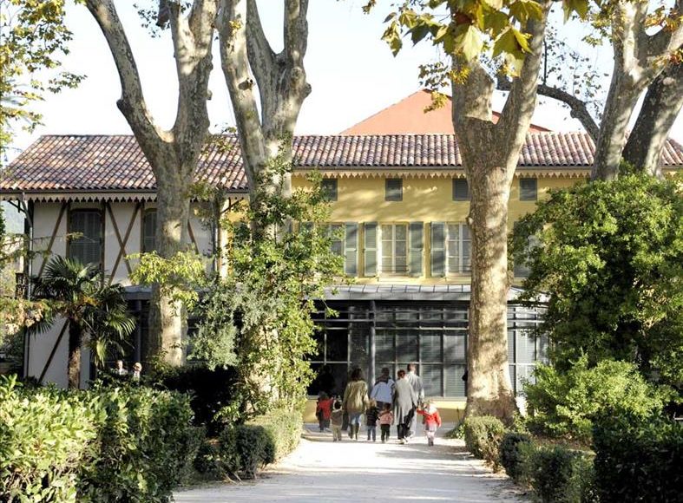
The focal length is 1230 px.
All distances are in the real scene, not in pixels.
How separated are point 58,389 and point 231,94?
1136 cm

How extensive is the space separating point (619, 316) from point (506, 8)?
622 inches

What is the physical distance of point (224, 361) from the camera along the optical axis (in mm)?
19578

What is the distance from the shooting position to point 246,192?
35188mm

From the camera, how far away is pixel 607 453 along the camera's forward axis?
374 inches

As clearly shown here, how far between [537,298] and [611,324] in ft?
8.35

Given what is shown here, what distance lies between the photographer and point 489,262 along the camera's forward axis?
2150 cm

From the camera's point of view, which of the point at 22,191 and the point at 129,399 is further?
the point at 22,191

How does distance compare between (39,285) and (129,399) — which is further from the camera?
(39,285)

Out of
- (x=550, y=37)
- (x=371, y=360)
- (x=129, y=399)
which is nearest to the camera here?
(x=129, y=399)

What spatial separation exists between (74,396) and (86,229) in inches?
1028

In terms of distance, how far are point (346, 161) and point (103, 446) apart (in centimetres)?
2661

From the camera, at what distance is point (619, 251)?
835 inches

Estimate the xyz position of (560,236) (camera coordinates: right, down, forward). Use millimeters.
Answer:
(3837, -266, 21578)

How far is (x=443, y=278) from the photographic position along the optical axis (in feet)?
117

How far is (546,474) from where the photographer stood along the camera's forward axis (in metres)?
13.4

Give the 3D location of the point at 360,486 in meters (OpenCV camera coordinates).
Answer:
(0.23, 2.85, 14.90)

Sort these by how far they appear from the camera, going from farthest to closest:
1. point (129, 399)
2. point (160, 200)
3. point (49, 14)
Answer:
1. point (160, 200)
2. point (49, 14)
3. point (129, 399)

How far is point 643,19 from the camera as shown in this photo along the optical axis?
21.4 metres

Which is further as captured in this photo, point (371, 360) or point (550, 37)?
point (371, 360)

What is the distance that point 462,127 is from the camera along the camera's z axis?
70.9 feet

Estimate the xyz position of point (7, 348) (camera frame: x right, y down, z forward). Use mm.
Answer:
(-11623, 3366, 42781)

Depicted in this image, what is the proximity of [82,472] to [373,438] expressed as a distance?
1545 cm
